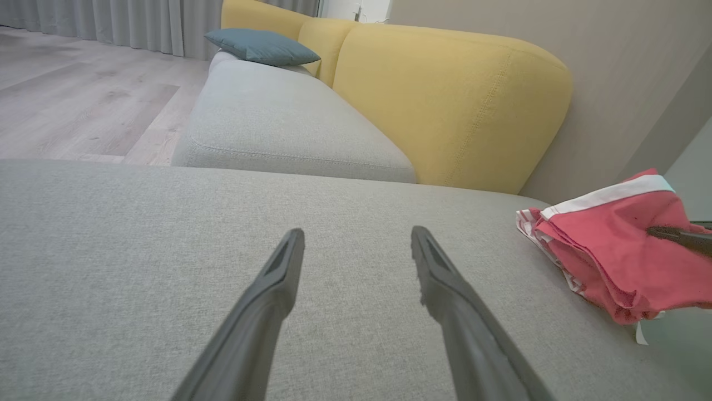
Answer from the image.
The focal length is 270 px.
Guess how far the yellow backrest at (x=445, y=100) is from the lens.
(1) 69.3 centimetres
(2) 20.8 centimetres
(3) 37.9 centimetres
1

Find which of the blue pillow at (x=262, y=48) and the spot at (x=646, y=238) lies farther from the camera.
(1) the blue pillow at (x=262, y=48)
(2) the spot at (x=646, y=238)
1

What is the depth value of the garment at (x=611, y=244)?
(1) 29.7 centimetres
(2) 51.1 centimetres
1

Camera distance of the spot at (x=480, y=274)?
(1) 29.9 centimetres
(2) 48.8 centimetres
1

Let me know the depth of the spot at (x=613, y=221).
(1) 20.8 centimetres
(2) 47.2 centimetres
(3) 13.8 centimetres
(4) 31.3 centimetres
4

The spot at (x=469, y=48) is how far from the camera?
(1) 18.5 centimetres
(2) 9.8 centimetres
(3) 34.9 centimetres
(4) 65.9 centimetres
4

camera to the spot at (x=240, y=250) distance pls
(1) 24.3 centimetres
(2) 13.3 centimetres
1

